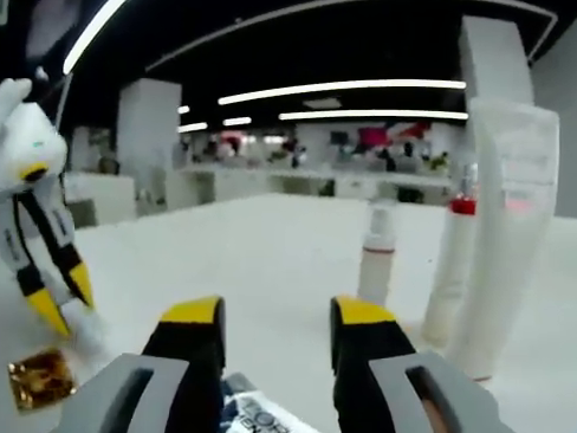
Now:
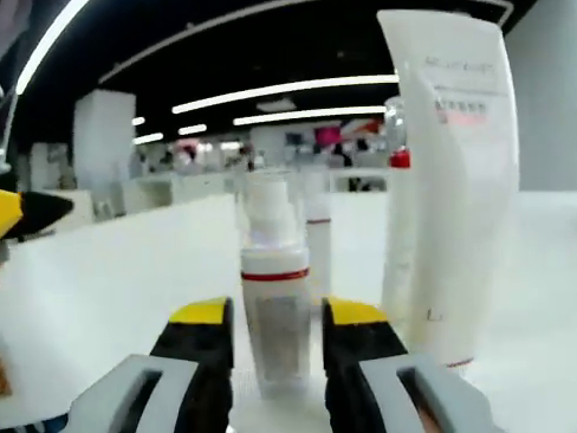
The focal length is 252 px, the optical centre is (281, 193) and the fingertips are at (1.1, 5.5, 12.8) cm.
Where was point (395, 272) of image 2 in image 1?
[443, 298]
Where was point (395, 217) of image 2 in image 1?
[449, 252]
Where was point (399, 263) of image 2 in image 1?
[448, 292]
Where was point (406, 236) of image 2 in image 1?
[457, 270]
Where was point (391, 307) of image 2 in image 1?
[435, 325]
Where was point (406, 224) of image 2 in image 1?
[459, 262]
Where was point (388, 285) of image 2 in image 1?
[435, 308]
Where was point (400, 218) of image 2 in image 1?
[453, 255]
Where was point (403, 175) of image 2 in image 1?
[462, 219]
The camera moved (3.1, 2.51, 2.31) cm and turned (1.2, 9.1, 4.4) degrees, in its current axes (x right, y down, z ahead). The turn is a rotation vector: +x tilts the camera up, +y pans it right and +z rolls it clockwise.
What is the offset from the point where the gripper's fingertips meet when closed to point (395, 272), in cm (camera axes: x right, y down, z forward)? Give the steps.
Match in image 1: (443, 298)
Lens distortion: too large to triangulate
Depth by eye: about 15.7 cm
Right of the camera: about 8.0 cm
Down from the camera: about 5.5 cm
Offset = (right, down, depth) - fingertips = (8.0, 5.5, 15.7) - (1.1, 5.5, 12.8) = (6.9, 0.0, 2.9) cm
Is that point where the fingertips would close? no
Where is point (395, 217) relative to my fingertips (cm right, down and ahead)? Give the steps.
Match in image 1: (449, 252)
Lens distortion: too large to triangulate
Depth by eye: about 15.6 cm
Right of the camera: about 7.7 cm
Down from the camera: about 1.6 cm
Offset = (right, down, depth) - fingertips = (7.7, 1.6, 15.6) - (1.1, 5.5, 12.8) = (6.6, -3.9, 2.8) cm
Is that point where the fingertips would close? no
